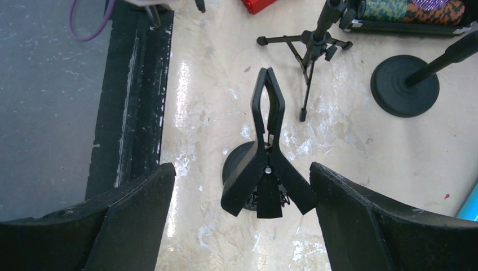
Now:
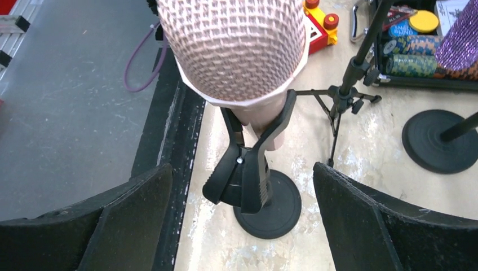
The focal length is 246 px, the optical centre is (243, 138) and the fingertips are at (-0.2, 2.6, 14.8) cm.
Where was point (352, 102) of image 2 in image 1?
[325, 48]
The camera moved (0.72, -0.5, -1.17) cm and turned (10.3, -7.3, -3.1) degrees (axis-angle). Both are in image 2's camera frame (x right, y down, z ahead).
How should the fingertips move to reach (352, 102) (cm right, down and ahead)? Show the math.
In image 1: (325, 48)
Lens distortion: small
Without the rotation = (325, 48) rotated by (-10.3, 7.3, 3.1) degrees = (360, 98)
Parallax in x = 360 - 352 = 8 px, too small to triangulate
Depth by eye ≈ 34.8 cm
Right of the camera = (x - centre x) · depth / focal length = (352 - 243) · 34.8 / 246 = 15.4 cm
Down from the camera = (y - centre y) · depth / focal length = (102 - 138) · 34.8 / 246 = -5.1 cm
From the fingertips = (right, down, depth) - fingertips = (15.4, -5.1, 34.8) - (-0.2, 2.6, 14.8) = (15.6, -7.7, 20.0) cm
Would the fingertips close on that exact spot? no
